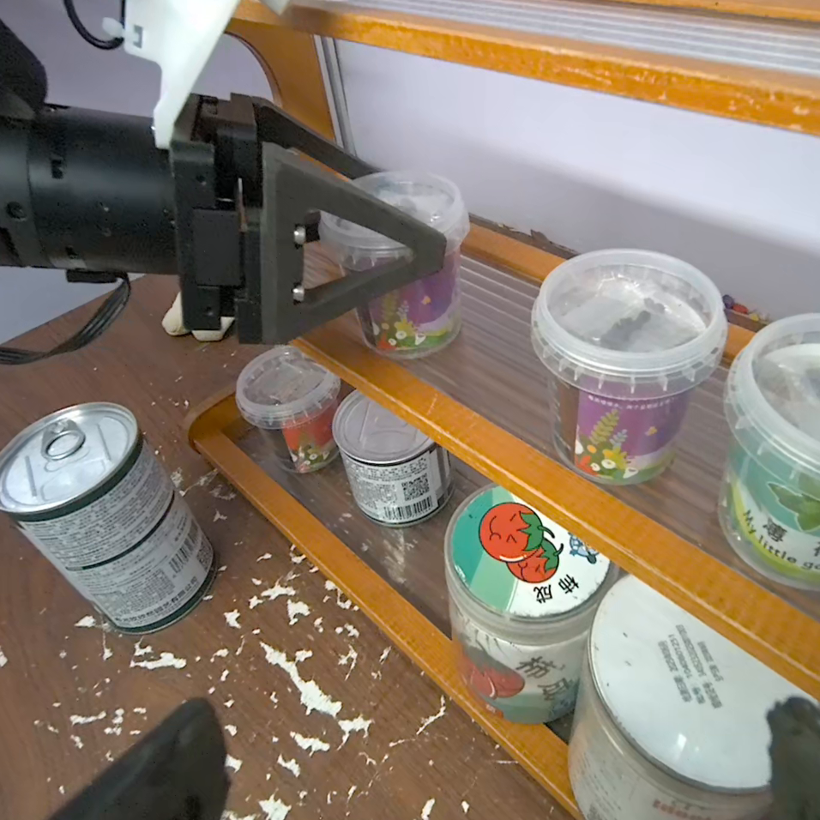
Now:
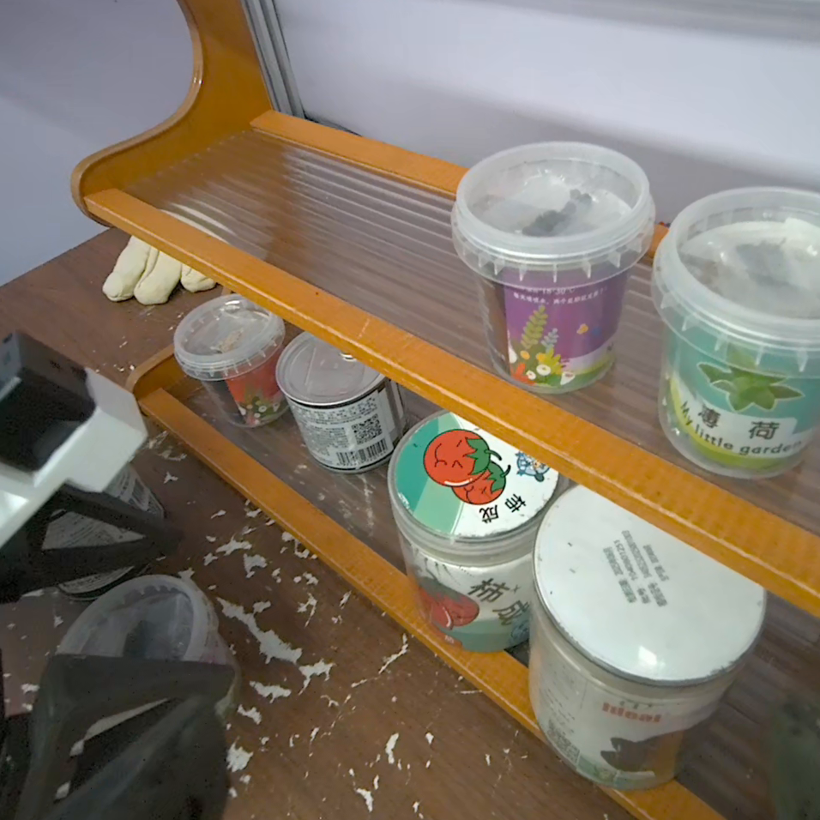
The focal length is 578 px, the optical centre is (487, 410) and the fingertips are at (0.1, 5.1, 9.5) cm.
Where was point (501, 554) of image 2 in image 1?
[553, 635]
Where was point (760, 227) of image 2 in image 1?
out of view
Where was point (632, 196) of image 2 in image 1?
[704, 308]
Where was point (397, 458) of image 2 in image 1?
[453, 527]
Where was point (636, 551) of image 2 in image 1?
[691, 648]
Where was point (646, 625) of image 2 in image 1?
[701, 726]
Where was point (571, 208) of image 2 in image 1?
[646, 316]
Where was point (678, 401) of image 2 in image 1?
[740, 507]
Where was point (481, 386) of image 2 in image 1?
[546, 473]
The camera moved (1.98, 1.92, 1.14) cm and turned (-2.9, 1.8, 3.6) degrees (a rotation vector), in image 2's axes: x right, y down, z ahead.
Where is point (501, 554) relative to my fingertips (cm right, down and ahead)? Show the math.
Match in image 1: (553, 635)
Lens distortion: small
With the camera's turn undone = (553, 635) rotated by (2.9, -1.8, -3.6) degrees = (546, 597)
Disparity in x = 546 - 501 = 45 px
Pixels from centre = 546 - 487 = 59 px
Depth = (focal length × move right - pixels from centre × move ahead) / disparity = (578 × 1.98 - 59 × 1.14) / 45 = (1144.44 - 67.26) / 45 = 1077.18 / 45 = 23.9 cm
Right of the camera ≈ 0.6 cm
Down from the camera ≈ 5.6 cm
Offset = (right, down, depth) - fingertips = (0.6, 5.6, 23.9) - (0.1, 5.1, 9.5) = (0.5, 0.5, 14.4) cm
Between the fingers? no
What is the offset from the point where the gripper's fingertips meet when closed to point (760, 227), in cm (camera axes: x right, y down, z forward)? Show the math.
Match in image 1: out of view, so can't triangulate
Depth ≈ 18.2 cm
Right of the camera ≈ 8.6 cm
Down from the camera ≈ -5.3 cm
Offset = (right, down, depth) - fingertips = (8.6, -5.3, 18.2) - (0.1, 5.1, 9.5) = (8.5, -10.4, 8.7) cm
Between the fingers? no
